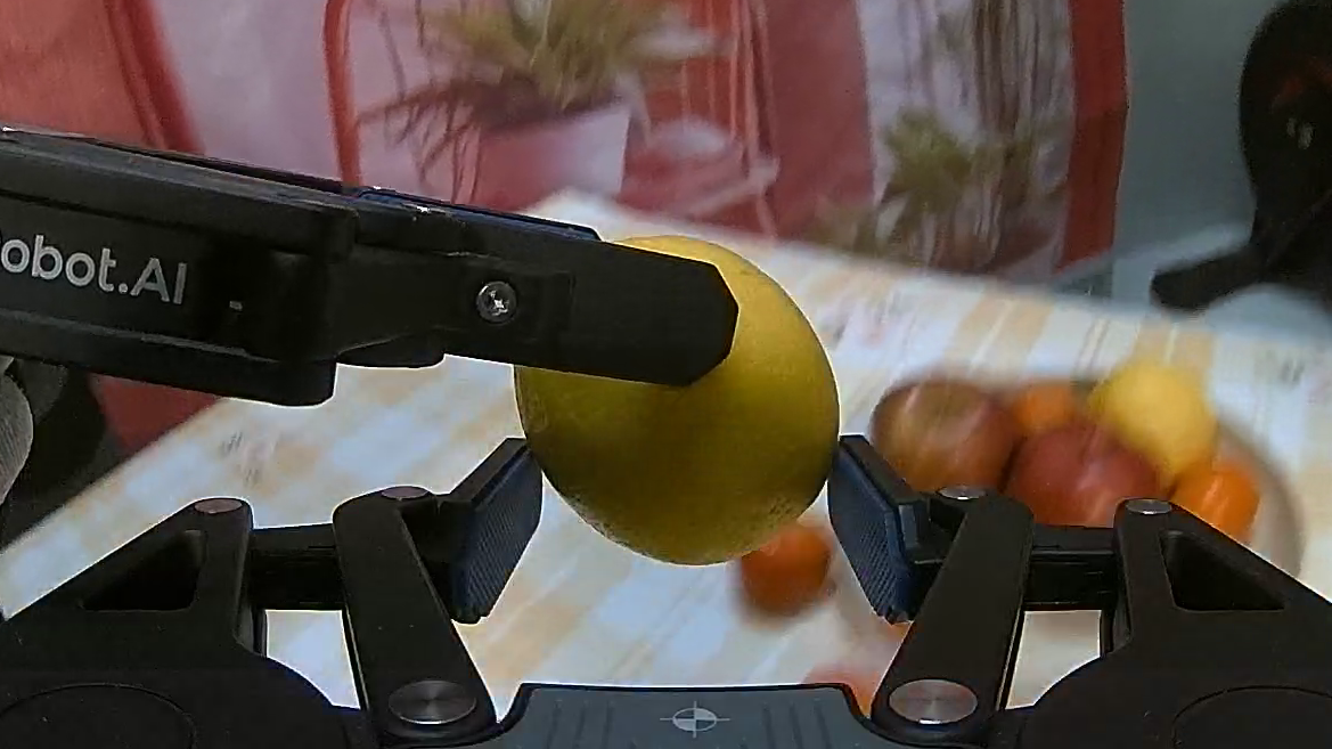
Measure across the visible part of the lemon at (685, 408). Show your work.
Physical span ≈ 4.8 cm
Opposite edges: (589, 523), (784, 293)
Span in pixels = √((784 − 589)² + (523 − 293)²) = 302 px
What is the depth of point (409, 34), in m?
0.697
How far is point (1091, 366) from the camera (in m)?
0.428
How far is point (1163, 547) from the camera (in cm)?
7.9
